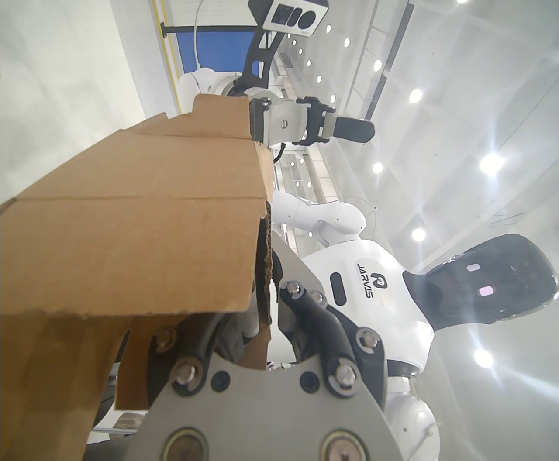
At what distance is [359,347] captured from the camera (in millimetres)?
70

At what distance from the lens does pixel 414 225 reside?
13.144ft

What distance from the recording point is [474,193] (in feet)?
10.14

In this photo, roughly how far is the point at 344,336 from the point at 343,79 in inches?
266.08

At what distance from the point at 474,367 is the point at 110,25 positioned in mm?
4819

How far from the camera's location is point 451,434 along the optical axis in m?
3.00

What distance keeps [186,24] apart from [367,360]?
10.484 feet

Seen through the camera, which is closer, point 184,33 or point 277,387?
point 277,387

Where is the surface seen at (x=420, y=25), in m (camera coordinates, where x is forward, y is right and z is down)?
(3.245, 2.683, -3.658)

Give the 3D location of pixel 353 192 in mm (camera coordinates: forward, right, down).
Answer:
(5372, 2234, -1093)

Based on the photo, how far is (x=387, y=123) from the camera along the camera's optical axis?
434.4cm

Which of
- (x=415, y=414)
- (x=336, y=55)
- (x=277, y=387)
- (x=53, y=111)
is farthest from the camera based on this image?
(x=336, y=55)

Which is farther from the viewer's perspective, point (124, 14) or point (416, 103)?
point (416, 103)

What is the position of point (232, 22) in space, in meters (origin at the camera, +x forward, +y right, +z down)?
(2.108, -0.368, -2.277)

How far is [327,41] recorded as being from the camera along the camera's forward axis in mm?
5329

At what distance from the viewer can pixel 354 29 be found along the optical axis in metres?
4.45

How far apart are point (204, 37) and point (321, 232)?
9.279ft

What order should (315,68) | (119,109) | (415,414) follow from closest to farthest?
1. (415,414)
2. (119,109)
3. (315,68)

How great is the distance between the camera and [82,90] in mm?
317

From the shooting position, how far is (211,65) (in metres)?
2.42

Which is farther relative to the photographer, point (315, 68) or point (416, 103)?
point (315, 68)

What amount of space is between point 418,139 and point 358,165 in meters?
1.49

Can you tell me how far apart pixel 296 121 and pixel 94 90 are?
0.39m
